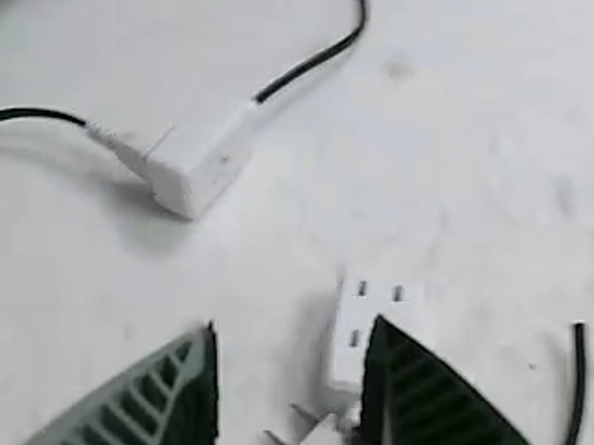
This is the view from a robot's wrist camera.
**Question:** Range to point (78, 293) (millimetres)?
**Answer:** 277 mm

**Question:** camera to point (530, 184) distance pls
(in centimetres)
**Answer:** 29.4 cm

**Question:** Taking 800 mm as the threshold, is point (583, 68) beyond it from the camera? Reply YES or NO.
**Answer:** NO

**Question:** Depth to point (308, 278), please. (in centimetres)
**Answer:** 27.6 cm

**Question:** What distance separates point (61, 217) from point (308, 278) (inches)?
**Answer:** 3.5 in

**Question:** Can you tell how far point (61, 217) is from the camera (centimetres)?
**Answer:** 29.1 cm

